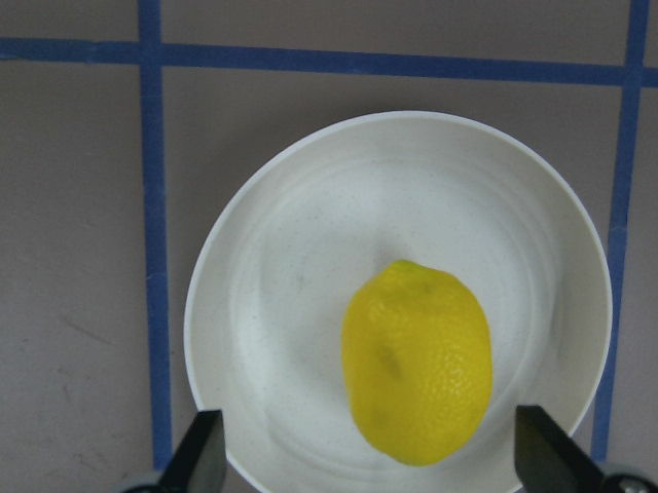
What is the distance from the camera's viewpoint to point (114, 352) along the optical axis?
234mm

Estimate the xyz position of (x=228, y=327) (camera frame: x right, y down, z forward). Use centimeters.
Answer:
(-4.9, 3.8, 22.7)

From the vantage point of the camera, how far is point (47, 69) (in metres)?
0.21

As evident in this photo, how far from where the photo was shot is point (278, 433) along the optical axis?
0.777 feet

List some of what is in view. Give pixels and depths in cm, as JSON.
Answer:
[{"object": "yellow lemon", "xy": [415, 359], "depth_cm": 17.8}, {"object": "flat cream plate", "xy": [288, 309], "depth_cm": 23.4}]

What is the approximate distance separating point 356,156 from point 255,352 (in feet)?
0.35

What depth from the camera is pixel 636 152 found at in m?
0.24

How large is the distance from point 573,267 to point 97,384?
9.45 inches

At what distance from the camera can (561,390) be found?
0.787 ft

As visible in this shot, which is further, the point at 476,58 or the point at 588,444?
the point at 588,444

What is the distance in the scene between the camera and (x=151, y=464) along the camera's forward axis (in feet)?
0.80

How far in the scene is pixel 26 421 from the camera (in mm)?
235

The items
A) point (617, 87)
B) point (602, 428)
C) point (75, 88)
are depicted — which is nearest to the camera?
point (75, 88)

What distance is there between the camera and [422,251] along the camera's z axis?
9.32 inches

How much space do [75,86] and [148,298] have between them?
10.2 cm

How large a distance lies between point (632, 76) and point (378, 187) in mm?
139

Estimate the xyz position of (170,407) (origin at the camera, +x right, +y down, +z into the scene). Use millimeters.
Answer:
(-81, 81, 241)

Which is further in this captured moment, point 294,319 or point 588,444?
point 588,444
